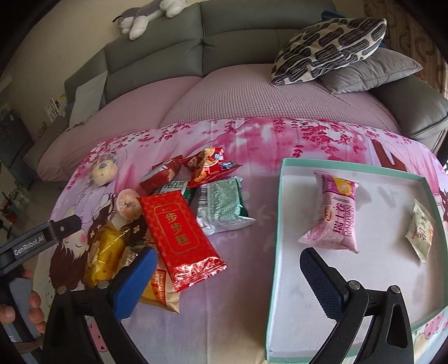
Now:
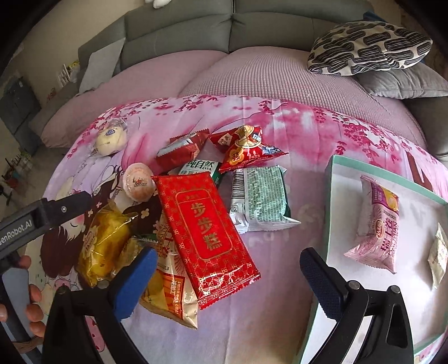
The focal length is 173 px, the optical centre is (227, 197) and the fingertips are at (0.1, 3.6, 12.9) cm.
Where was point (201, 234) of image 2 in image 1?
[174, 235]
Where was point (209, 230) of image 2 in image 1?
[179, 232]
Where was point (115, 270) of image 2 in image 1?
[115, 273]
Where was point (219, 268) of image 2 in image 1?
[189, 259]
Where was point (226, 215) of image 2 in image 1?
[194, 220]
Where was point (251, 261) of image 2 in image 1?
[216, 254]
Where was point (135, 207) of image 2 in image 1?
[129, 224]
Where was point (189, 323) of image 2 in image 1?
[172, 308]
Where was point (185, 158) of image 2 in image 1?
[162, 182]
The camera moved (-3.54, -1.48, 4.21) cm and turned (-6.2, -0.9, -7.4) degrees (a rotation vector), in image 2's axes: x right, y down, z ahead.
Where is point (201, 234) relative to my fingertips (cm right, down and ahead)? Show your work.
In image 1: (174, 235)
Lens distortion: too large to triangulate
Depth by eye ≈ 12.8 cm
Right of the camera = (x − centre x) × depth / focal length = (201 − 227) × 12.8 / 173 = -1.9 cm
Down from the camera = (y − centre y) × depth / focal length = (234 − 197) × 12.8 / 173 = 2.7 cm
From the fingertips = (right, down, depth) − fingertips = (-1.9, 2.7, 12.8) − (0.1, 3.6, 12.9) = (-2.0, -0.9, -0.1) cm
Is that point where the fingertips would close? maybe
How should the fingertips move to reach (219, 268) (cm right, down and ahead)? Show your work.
In image 1: (189, 259)
Lens distortion: small
With the camera's turn undone = (189, 259) rotated by (6.2, 0.9, 7.4) degrees = (187, 233)
Disparity in y = 233 − 268 = -35 px
Pixels from centre = 233 − 197 = 36 px
Depth = (focal length × move down − pixels from centre × move ahead) / disparity = (173 × (-1.48) − 36 × 4.21) / (-35) = (-256.04 − 151.56) / (-35) = -407.6 / (-35) = 11.6 cm
Right of the camera ≈ -0.5 cm
Down from the camera ≈ 5.1 cm
From the fingertips = (right, down, depth) − fingertips = (-0.5, 5.1, 11.6) − (0.1, 3.6, 12.9) = (-0.6, 1.5, -1.3) cm
Is that point where the fingertips would close? maybe
